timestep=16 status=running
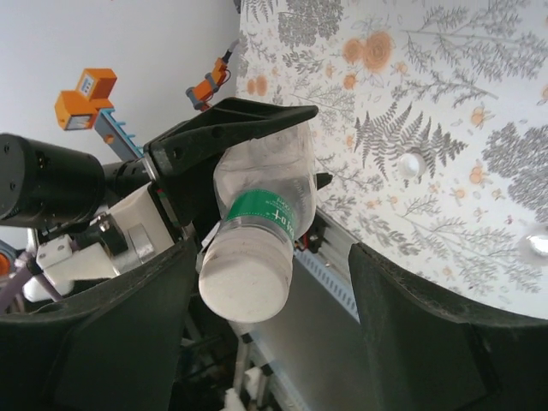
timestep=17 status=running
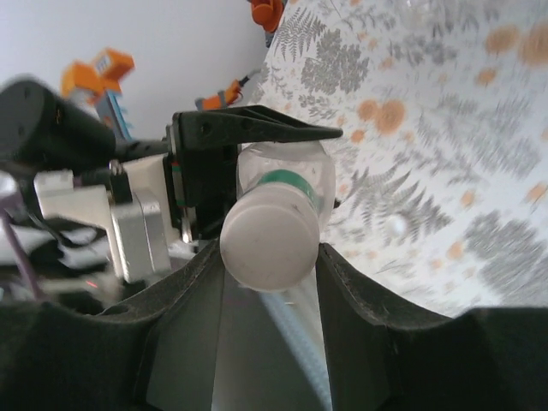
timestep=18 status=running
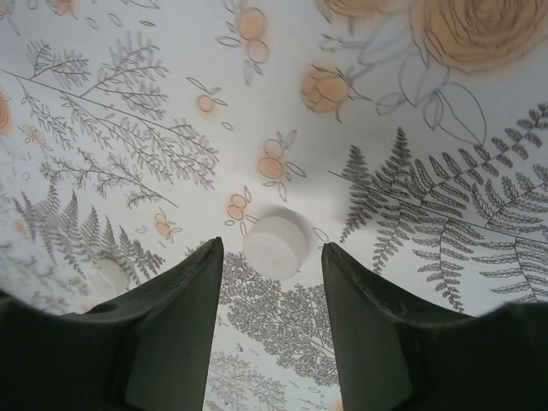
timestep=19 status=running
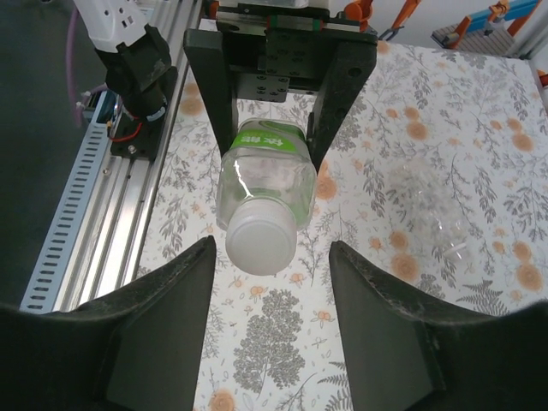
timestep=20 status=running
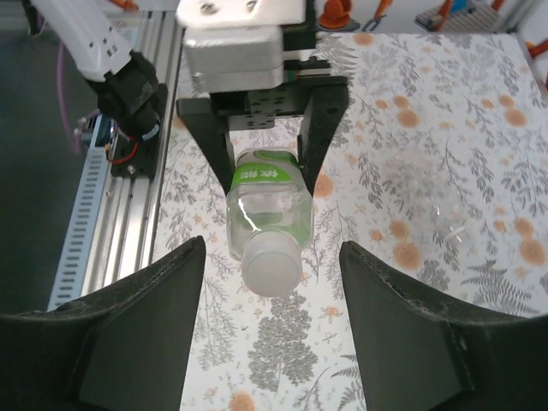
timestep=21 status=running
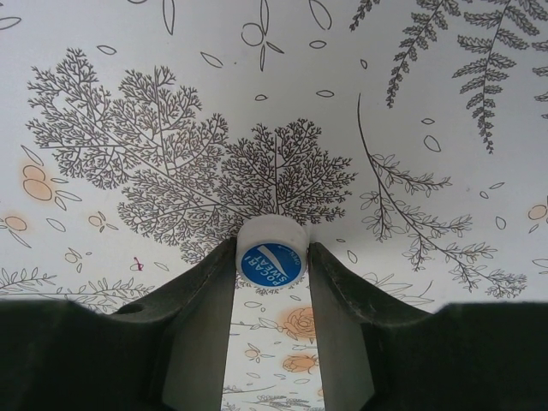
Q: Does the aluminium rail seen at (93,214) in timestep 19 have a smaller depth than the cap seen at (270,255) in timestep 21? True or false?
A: False
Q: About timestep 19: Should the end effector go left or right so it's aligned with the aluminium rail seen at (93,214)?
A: left
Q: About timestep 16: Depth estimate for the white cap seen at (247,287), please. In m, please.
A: 0.141
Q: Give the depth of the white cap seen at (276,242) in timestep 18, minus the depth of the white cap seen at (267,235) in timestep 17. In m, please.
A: 0.042
